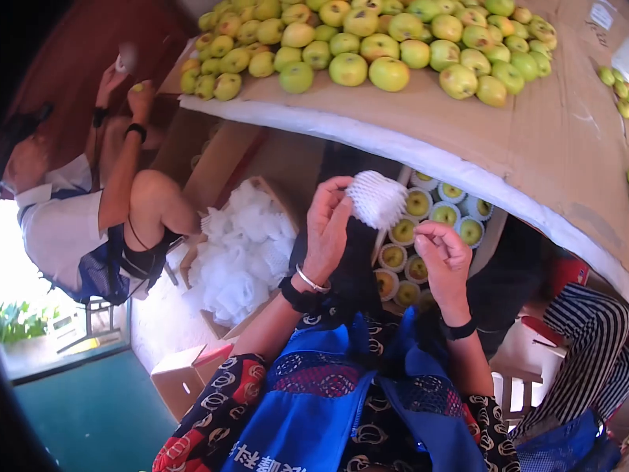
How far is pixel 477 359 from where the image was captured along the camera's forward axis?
0.26 metres

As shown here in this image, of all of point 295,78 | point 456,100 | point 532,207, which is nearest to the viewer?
point 532,207

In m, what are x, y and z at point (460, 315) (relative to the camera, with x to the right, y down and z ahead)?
(0.188, 0.104, 0.260)

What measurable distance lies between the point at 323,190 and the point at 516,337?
2.923 ft

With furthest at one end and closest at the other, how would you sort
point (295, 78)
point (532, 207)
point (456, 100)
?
point (295, 78)
point (456, 100)
point (532, 207)

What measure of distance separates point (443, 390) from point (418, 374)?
0.04 m

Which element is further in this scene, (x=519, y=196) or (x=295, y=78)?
(x=295, y=78)

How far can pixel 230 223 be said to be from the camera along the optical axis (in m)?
0.62

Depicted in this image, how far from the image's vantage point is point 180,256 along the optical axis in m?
1.03

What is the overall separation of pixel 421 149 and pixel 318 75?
9.88 inches

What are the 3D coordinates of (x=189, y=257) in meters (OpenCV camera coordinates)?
(-0.396, 0.062, 0.687)

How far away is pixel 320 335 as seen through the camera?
32.5 cm

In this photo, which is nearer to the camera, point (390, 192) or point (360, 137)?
point (390, 192)

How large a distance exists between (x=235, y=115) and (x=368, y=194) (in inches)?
13.92

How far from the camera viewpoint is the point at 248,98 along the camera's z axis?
44.5 cm

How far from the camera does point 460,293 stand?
0.840ft

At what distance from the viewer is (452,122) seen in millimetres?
324

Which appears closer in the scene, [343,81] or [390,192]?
[390,192]

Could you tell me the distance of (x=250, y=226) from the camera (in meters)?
0.58

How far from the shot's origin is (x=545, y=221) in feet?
0.90

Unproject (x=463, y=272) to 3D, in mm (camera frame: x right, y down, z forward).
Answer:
(181, 45, 253)

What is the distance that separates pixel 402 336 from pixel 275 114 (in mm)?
451

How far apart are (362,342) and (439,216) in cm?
41.2
